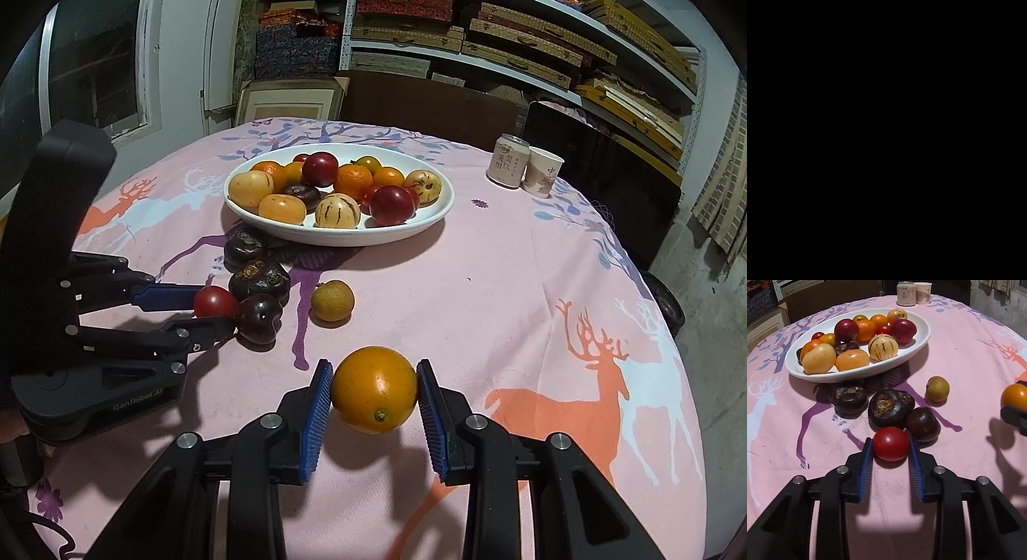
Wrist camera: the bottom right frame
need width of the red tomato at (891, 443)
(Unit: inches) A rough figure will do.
1 in
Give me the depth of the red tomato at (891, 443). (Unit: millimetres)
109 mm
